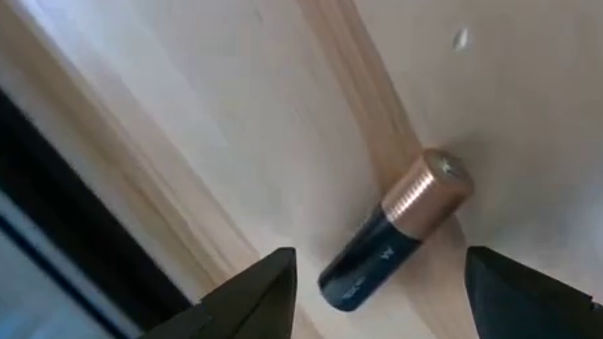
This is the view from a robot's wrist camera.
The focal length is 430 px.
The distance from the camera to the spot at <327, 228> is 11 cm.
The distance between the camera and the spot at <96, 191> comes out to 13 cm.
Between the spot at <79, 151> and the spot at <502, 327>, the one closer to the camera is the spot at <502, 327>.
